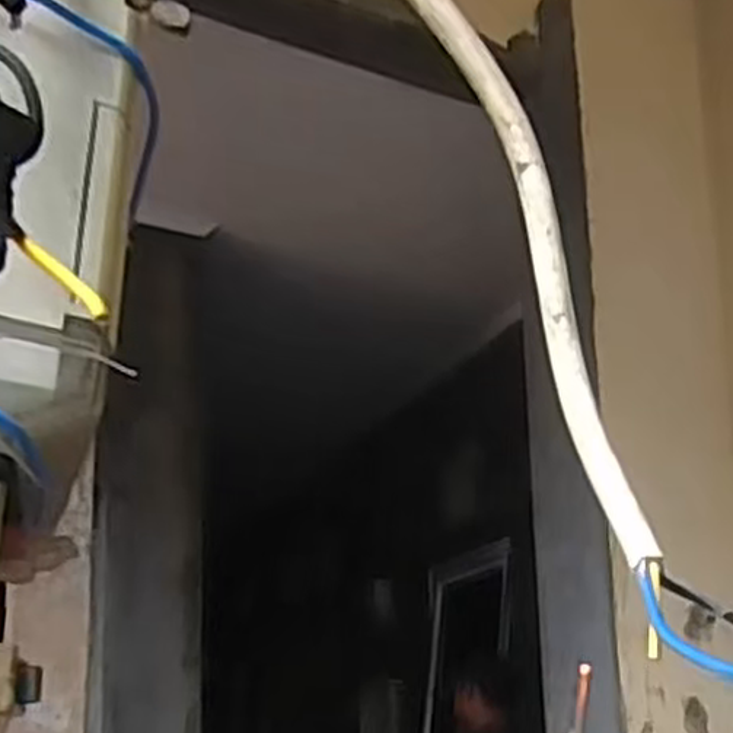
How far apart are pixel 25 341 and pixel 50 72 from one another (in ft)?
0.26

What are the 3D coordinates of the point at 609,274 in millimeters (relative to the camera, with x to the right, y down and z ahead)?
(493, -183, 2075)

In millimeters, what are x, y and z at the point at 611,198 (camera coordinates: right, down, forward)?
(502, -335, 2120)

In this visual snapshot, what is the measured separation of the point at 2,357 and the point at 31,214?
42 mm

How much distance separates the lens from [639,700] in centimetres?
174.9

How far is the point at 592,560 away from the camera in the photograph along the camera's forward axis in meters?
1.91

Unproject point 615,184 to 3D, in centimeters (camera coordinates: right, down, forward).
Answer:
(51.5, -36.6, 213.7)

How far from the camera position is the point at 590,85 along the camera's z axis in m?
2.23

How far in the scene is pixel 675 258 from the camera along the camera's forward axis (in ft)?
6.83

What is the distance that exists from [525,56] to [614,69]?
0.20m

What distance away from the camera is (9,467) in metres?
0.26

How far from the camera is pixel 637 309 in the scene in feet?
6.72

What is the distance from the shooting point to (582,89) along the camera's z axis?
87.62 inches

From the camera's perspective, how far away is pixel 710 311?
2091mm

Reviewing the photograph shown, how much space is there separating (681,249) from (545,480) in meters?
0.55

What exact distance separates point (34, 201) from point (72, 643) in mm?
1495

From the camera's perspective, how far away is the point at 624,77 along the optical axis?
2276 mm
